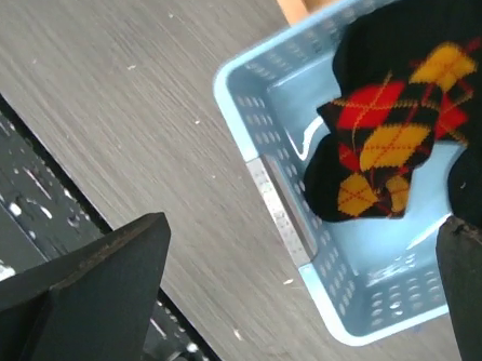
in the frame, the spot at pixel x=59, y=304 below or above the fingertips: below
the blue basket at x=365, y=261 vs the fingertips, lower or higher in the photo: lower
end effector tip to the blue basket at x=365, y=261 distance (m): 0.251
